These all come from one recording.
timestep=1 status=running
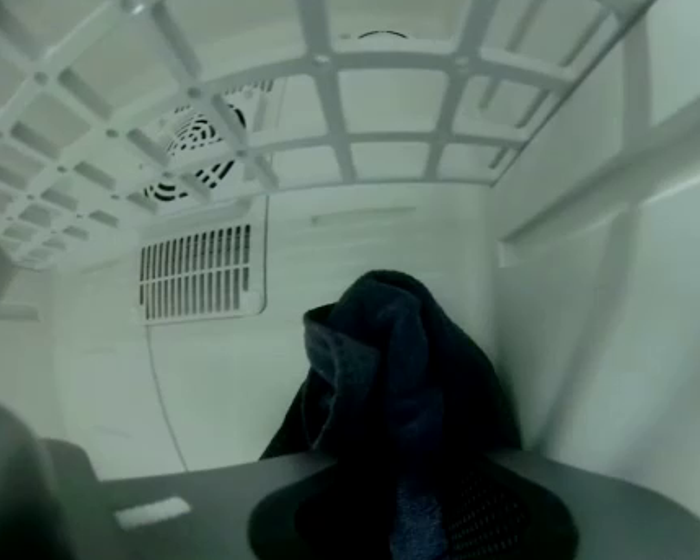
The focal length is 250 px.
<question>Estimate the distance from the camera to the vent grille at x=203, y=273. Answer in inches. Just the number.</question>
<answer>5.7</answer>
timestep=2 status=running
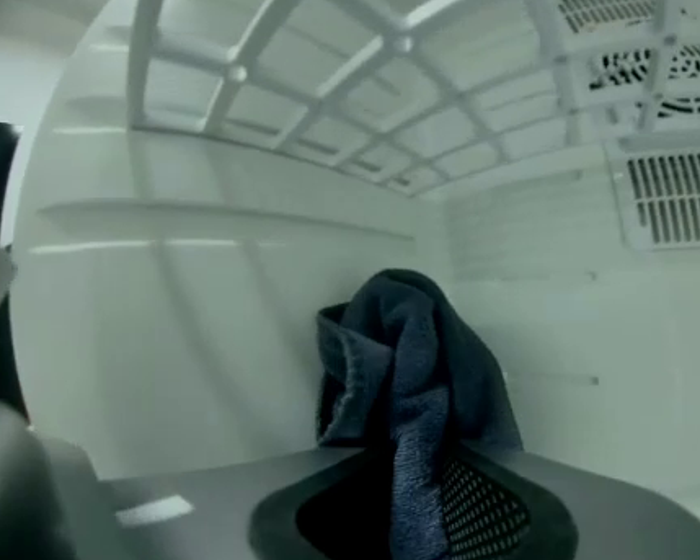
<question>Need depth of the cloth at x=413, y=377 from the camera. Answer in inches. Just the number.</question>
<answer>3.7</answer>
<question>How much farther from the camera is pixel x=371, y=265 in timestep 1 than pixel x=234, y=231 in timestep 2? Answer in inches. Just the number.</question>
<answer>1.6</answer>
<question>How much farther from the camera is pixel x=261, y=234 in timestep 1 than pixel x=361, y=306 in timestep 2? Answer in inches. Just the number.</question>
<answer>1.2</answer>
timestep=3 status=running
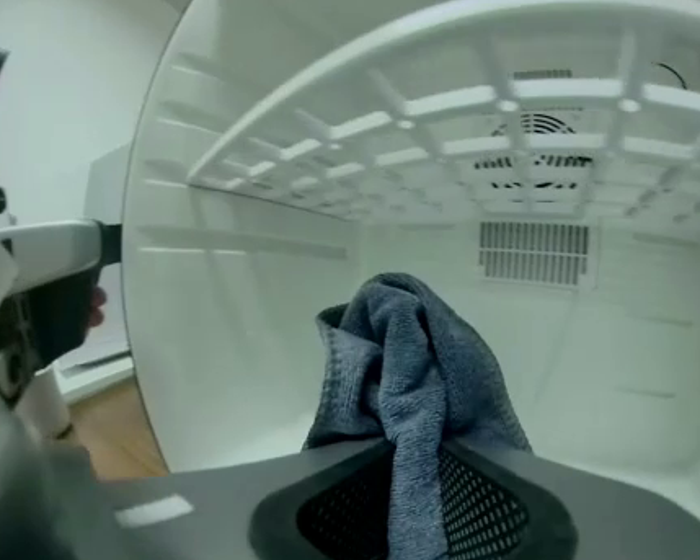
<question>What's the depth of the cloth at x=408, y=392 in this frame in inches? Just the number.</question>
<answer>3.6</answer>
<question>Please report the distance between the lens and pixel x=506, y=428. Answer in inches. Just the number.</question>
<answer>3.1</answer>
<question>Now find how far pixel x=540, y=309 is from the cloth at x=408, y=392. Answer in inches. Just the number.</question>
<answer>5.7</answer>
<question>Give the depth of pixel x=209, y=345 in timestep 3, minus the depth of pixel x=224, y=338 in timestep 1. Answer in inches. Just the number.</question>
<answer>1.1</answer>
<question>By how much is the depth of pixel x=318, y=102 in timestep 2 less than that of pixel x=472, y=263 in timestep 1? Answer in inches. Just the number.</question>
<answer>1.5</answer>
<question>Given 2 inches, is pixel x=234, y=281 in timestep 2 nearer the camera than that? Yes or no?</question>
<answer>No.</answer>
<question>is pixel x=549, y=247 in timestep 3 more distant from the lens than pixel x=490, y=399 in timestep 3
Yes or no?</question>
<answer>Yes.</answer>
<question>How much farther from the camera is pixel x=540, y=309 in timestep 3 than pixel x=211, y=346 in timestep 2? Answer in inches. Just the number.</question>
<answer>3.0</answer>
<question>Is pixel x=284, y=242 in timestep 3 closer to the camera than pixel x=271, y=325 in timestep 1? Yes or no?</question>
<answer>No.</answer>
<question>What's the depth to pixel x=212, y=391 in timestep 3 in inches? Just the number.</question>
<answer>6.4</answer>
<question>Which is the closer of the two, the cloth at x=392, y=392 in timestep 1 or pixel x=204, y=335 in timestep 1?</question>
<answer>cloth at x=392, y=392 in timestep 1</answer>
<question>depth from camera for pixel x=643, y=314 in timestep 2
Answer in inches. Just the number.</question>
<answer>2.7</answer>
